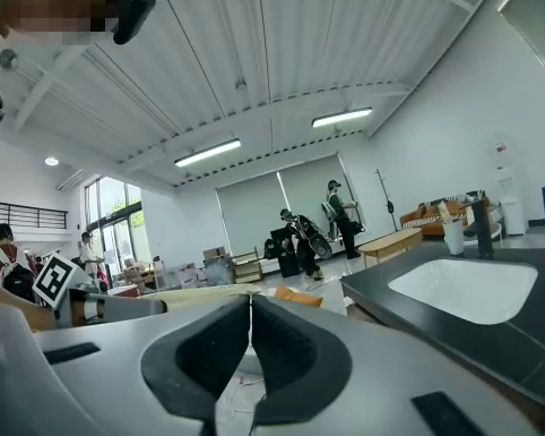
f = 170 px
**Question:** quick check: the spot at 284,142 or the spot at 288,197 closer to cam? Return JSON.
**Answer:** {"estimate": "spot at 284,142"}

**Question:** quick check: the spot at 260,99 or the spot at 266,225 closer to cam? Return JSON.
**Answer:** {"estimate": "spot at 260,99"}

**Question:** How far into the scene is the spot at 356,125, counting from the camera (m)? Roughly is fine. Return JSON.
**Answer:** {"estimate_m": 3.8}

**Question:** How far is the spot at 191,279 from me, looking through this camera (m)? Roughly is fine. Return JSON.
**Answer:** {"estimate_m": 3.7}

**Question:** Would the spot at 173,180 be more than 6 m from the camera in this shot? Return JSON.
**Answer:** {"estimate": false}

**Question:** Please compute the straight-line distance between the spot at 260,99 and the spot at 173,180. [m] Roughly is fine. Return JSON.
**Answer:** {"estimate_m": 3.1}

**Question:** Using depth, how far is the spot at 288,197 from the spot at 191,279 (m)? Roughly is fine. Return JSON.
**Answer:** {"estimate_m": 3.2}

**Question:** How far from the spot at 284,142 is the spot at 356,125 (m)? Roughly is fine. Return JSON.
**Answer:** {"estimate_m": 2.0}

